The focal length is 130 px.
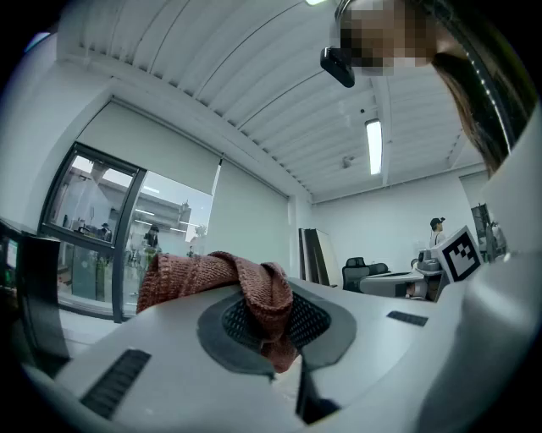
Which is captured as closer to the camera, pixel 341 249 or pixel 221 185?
pixel 221 185

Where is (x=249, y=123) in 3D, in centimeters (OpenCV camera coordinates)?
(-30.8, -133.8, 160.3)

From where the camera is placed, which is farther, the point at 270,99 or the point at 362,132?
the point at 362,132

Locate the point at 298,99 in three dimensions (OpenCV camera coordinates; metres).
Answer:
(0.345, -1.455, 1.242)

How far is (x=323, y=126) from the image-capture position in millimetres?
1574

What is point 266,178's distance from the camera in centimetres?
237.2

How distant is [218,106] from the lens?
130.3 cm

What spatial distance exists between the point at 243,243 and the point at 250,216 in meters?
0.438

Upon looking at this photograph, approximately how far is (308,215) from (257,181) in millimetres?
1724

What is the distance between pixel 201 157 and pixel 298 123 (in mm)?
1434

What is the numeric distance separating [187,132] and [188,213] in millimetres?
1080

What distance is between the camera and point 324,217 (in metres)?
3.329

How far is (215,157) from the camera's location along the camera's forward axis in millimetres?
1657

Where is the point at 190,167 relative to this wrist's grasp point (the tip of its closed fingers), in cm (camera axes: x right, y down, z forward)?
(-98.6, -64.0, 124.0)

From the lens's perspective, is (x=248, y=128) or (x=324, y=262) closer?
(x=248, y=128)

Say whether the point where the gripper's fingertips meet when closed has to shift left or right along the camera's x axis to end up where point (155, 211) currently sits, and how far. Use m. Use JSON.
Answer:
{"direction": "left", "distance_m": 1.202}

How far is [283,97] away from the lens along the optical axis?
4.047ft

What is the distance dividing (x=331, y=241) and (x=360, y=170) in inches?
72.27

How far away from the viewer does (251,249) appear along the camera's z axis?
6.061ft

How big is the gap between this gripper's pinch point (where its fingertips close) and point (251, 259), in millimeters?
1825

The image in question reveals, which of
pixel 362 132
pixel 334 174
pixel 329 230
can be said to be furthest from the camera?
pixel 329 230

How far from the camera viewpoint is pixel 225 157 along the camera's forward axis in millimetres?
1769

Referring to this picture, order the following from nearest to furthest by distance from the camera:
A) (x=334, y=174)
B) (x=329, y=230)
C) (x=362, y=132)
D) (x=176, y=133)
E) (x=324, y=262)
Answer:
(x=176, y=133), (x=362, y=132), (x=324, y=262), (x=334, y=174), (x=329, y=230)

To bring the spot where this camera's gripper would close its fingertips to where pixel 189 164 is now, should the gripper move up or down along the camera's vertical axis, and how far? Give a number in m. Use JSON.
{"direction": "up", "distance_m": 0.684}

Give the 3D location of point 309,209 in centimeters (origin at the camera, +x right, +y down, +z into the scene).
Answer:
(106.3, -18.4, 341.4)

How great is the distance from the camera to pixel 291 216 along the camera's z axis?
110.62 inches

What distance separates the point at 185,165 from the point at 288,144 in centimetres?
157.1
